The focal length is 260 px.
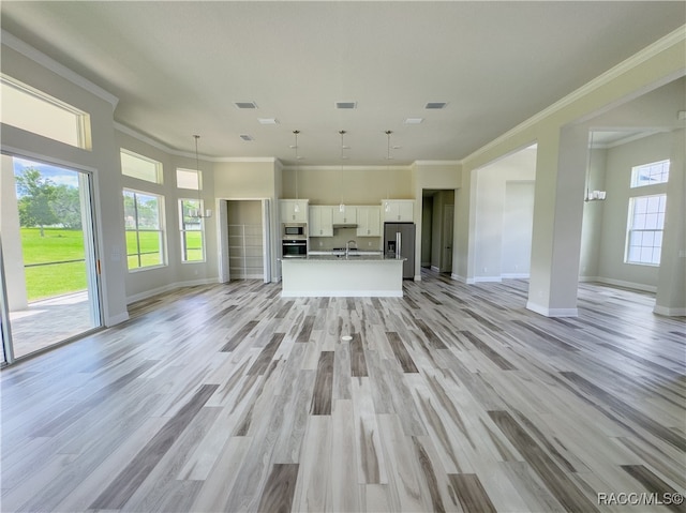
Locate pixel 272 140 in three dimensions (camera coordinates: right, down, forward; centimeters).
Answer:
(-164, -271, 614)

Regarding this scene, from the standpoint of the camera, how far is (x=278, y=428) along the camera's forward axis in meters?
1.99

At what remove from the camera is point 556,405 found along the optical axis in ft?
7.44

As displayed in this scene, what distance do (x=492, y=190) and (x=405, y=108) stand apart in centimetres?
468

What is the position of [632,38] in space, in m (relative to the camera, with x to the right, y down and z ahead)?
(3.11, -2.35, 2.82)

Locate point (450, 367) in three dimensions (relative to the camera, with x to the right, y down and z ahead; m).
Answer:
(1.19, 1.23, 2.90)

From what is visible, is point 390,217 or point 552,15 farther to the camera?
point 390,217

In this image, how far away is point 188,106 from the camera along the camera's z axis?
4.43 meters

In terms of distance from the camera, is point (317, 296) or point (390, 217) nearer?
point (317, 296)

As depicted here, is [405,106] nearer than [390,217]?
Yes

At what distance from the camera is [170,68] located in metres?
3.35

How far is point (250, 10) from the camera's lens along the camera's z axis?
2.46 meters

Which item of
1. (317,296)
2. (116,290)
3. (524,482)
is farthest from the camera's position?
(317,296)

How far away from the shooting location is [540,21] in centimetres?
256

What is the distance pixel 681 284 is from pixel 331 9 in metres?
6.98

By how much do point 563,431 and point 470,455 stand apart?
2.75ft

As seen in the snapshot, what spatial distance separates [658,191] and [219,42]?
9723mm

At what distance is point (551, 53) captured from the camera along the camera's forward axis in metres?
3.03

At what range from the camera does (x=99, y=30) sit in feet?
9.00

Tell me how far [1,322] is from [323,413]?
3695mm

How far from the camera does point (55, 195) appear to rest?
3645mm

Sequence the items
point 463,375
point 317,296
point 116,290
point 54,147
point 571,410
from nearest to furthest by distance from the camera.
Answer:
point 571,410, point 463,375, point 54,147, point 116,290, point 317,296

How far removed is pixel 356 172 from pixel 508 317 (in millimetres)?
6209
